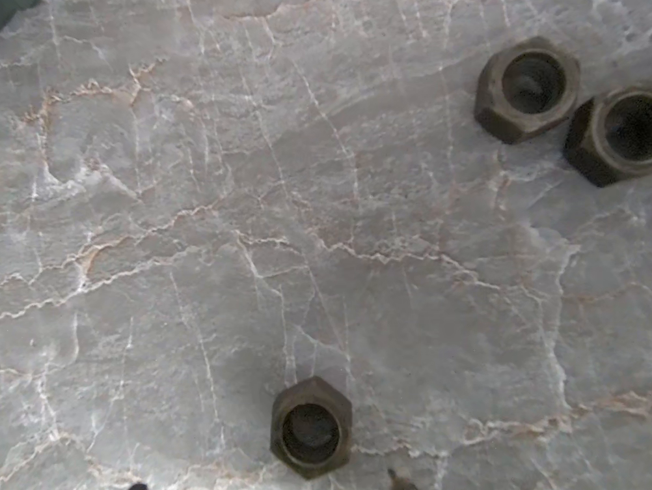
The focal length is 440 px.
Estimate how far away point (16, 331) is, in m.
0.14
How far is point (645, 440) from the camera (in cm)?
11.1
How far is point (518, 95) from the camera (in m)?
0.12
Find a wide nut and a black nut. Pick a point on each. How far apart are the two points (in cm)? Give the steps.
Wide nut: at (310, 429), depth ≈ 11.9 cm
Black nut: at (626, 131), depth ≈ 11.1 cm
Gap across the image ≈ 10.7 cm
Depth gap = 11.9 - 11.1 = 0.8 cm
Total distance = sqrt(gap across the image^2 + depth gap^2) = sqrt(10.7^2 + 0.8^2) = 10.7 cm
